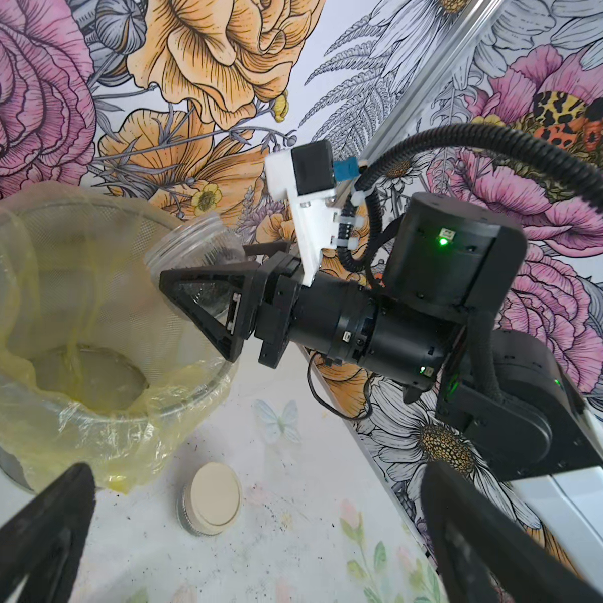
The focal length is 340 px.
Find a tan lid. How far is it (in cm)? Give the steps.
Location: (211, 497)
Edges: (190, 484), (237, 515)
Size in the image = √((237 - 190)² + (515 - 484)²) = 56 px
Real size ≈ 7.5 cm
Distance from the camera = focal length × real size / size in the image = 340 × 7.5 / 56 = 45.5 cm
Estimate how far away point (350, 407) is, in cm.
83.1
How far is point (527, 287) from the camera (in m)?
0.571
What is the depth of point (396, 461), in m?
0.758
